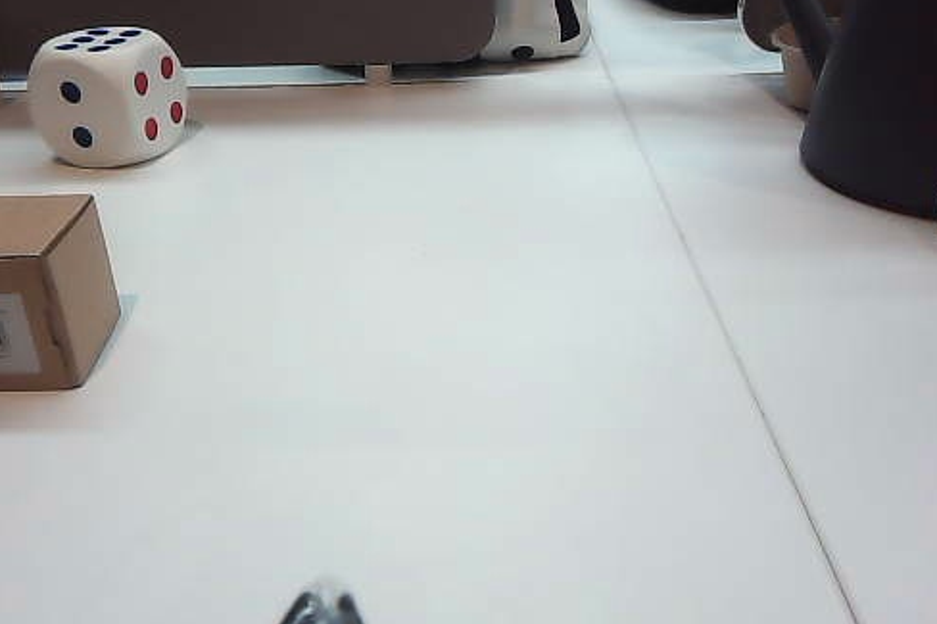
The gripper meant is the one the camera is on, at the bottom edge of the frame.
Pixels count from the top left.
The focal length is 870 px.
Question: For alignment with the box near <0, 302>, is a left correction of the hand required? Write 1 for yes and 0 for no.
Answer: 1

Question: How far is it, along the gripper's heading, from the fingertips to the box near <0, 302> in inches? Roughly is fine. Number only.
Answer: 9

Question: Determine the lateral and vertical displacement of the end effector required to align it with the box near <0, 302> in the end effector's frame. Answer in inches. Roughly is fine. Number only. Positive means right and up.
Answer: [-7, -5]

